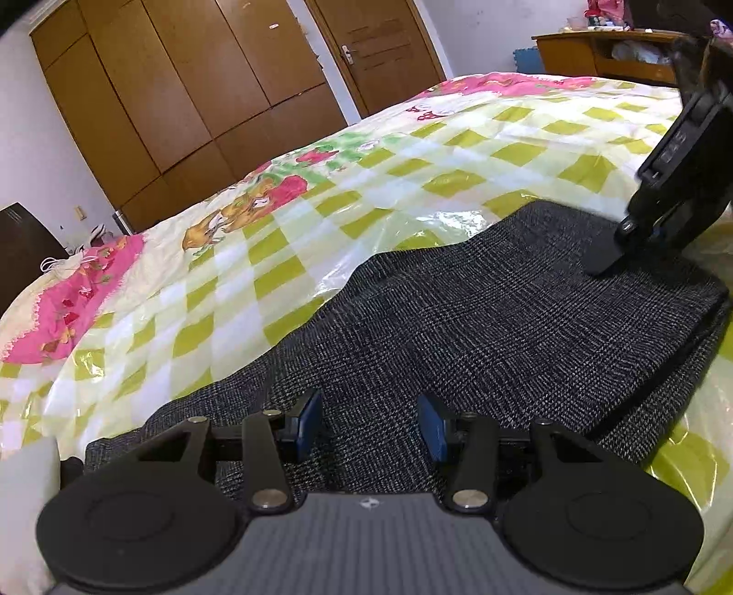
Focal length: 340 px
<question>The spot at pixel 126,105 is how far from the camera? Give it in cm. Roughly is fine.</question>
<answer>146cm</answer>
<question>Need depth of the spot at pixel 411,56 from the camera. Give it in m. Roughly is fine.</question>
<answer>2.30m</answer>
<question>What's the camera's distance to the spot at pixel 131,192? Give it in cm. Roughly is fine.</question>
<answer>178cm</answer>
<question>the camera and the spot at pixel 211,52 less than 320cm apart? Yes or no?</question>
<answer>yes</answer>
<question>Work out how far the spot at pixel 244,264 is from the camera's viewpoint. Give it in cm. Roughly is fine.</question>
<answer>41cm</answer>
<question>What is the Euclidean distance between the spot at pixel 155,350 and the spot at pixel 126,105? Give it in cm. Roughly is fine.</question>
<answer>223cm</answer>
